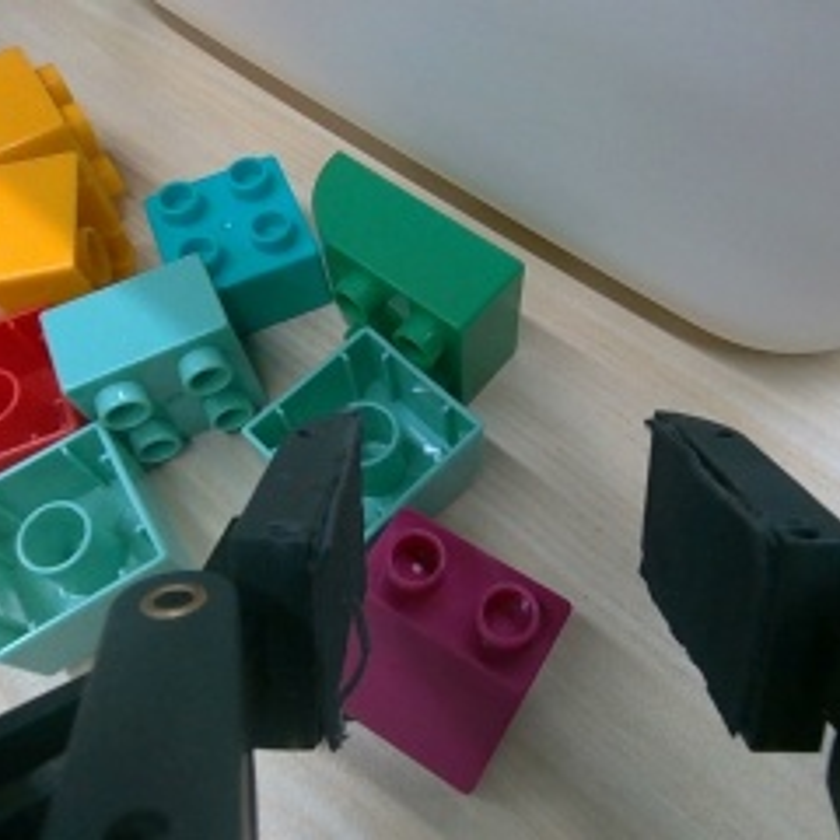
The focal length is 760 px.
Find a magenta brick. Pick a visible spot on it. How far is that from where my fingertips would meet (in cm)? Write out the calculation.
Where the fingertips would meet: at (500, 463), depth: about 11.2 cm
Magenta brick: at (463, 621), depth: about 11.9 cm
Forward = object depth - fingertip depth = 11.9 - 11.2 = 0.7 cm
Right of the fingertips: about -0.5 cm
Down from the fingertips: about 2.5 cm
Straight-line distance = sqrt(forward^2 + right^2 + down^2) = sqrt(0.7^2 + (-0.5)^2 + 2.5^2) = 2.6 cm
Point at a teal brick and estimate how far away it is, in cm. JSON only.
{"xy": [57, 530], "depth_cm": 13.5}
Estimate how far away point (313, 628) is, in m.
0.072
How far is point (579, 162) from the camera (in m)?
0.142
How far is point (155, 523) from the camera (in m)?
0.132
